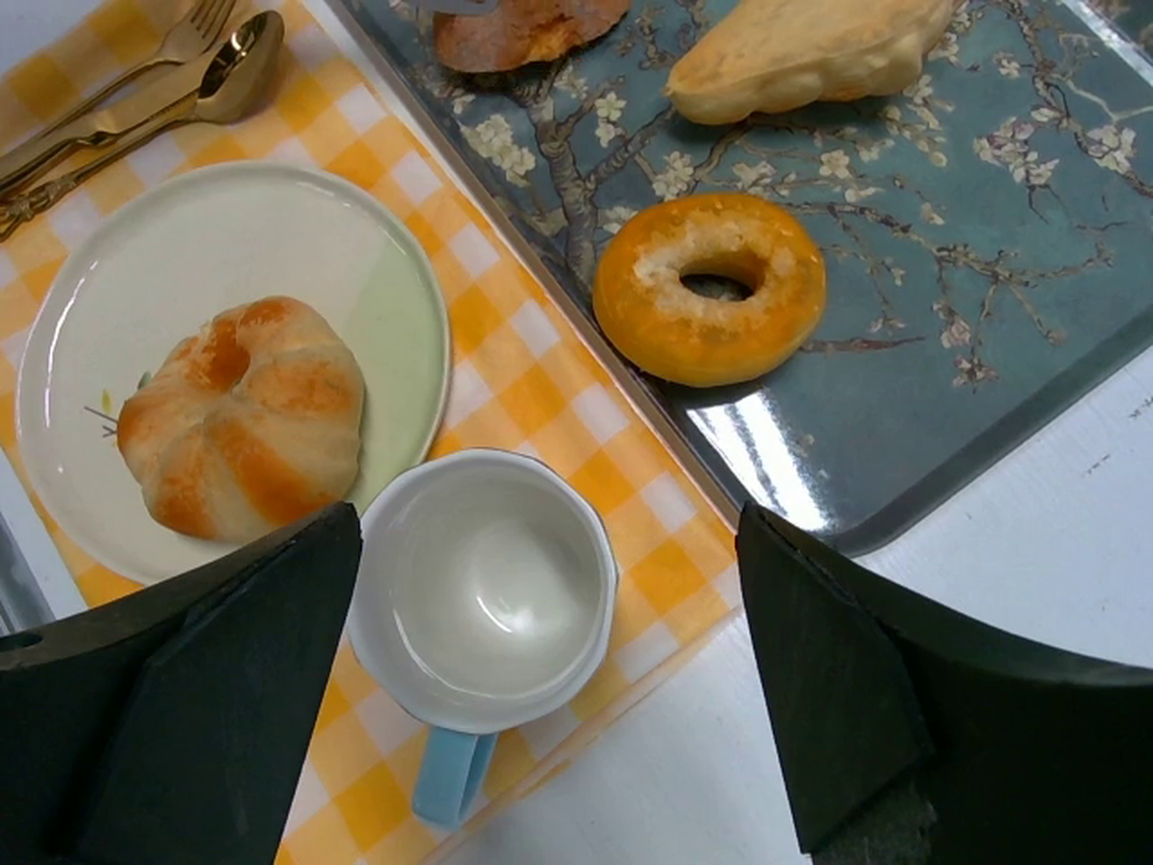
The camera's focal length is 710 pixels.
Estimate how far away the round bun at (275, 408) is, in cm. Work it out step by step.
Physical size ≈ 10.4 cm
Edges: (134, 476), (358, 369)
Size in pixels = √((358 − 134)² + (476 − 369)²) = 248 px
Depth = focal length × physical size ÷ size in pixels = 710 × 10.4 ÷ 248 = 29.8 cm
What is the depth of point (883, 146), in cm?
33.6
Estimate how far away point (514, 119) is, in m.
0.356
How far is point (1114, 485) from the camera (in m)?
0.305
